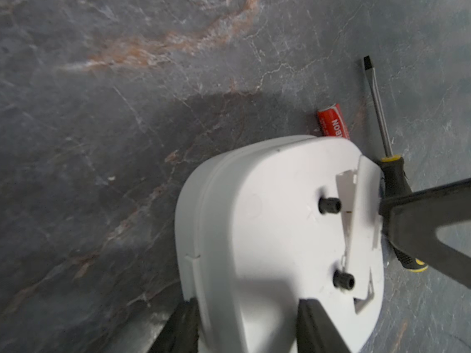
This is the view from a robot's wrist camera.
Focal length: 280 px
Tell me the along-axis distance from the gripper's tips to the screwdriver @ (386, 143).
~5.4 in.
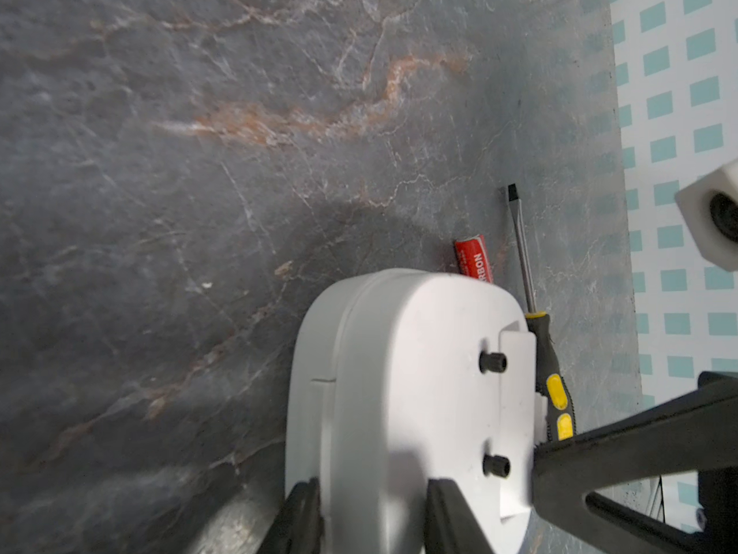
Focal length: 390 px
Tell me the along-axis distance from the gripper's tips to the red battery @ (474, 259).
~4.2 in.
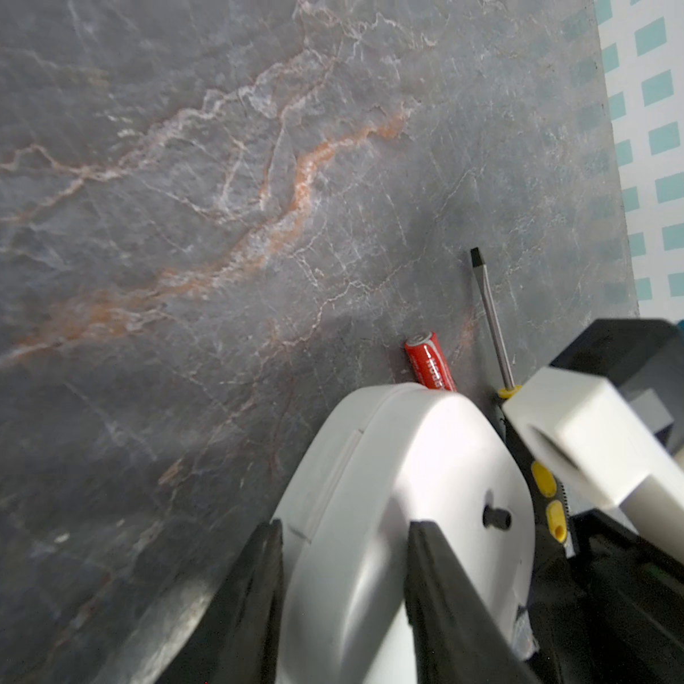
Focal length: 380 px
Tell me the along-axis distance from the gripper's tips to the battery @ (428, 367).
~2.8 in.
